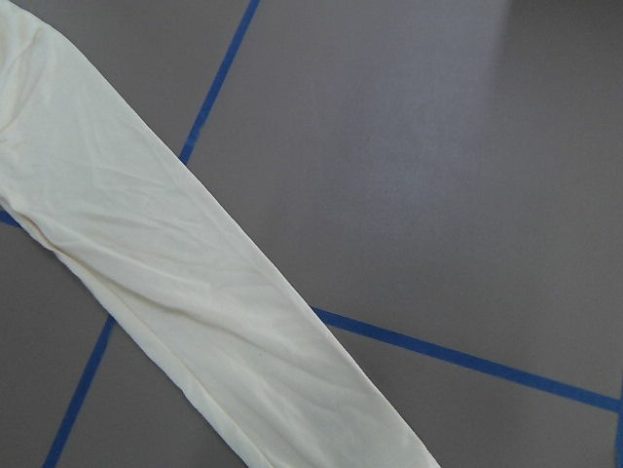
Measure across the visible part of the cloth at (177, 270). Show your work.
Actual size ≈ 12.5 cm
Opposite edges: (120, 324), (232, 220)
Size in pixels = √((232 - 120)² + (324 - 220)²) = 153 px
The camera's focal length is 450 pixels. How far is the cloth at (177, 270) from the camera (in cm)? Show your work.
Depth = focal length · actual size / size in pixels = 450 · 12.5 / 153 = 36.8 cm
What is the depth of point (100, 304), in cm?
37.6
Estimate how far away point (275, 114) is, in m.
0.423
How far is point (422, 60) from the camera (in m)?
0.434
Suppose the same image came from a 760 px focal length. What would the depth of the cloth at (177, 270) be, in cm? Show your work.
Depth = focal length · actual size / size in pixels = 760 · 12.5 / 153 = 62.1 cm
